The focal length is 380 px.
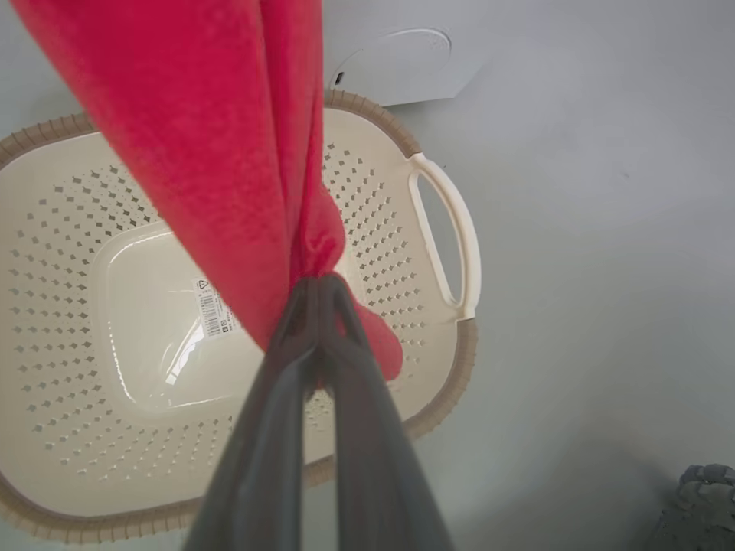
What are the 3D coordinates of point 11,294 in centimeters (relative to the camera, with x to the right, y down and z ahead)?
(-22.0, 1.2, 20.9)

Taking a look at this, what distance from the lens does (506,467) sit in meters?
0.405

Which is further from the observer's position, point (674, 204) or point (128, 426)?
point (674, 204)

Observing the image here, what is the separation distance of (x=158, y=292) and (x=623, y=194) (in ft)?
1.837

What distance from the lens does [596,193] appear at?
1.628 feet

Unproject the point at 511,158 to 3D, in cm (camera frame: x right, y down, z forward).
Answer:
(17.4, -14.3, 47.5)

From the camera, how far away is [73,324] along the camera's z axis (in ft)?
0.880

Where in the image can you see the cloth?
(215, 129)

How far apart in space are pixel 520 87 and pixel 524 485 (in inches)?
18.47

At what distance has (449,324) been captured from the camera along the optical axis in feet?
0.937

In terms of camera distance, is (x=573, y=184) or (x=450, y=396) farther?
(x=573, y=184)

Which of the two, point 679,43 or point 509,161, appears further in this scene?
point 679,43

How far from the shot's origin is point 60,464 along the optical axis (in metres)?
0.200

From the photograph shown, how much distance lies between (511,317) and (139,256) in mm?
390

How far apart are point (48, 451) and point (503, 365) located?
39.7cm

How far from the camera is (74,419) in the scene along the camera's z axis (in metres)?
0.233

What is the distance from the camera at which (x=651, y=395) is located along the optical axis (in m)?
0.460

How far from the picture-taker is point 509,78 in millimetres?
497
